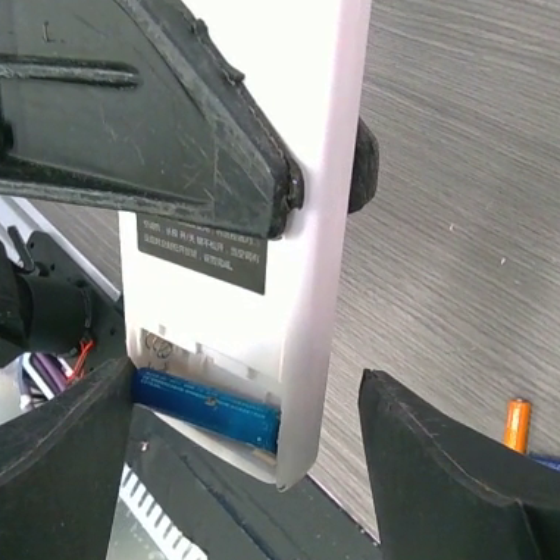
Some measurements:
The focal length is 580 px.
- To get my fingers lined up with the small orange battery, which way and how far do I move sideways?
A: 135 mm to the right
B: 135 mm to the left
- A
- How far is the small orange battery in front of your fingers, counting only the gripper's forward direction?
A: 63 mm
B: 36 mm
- A
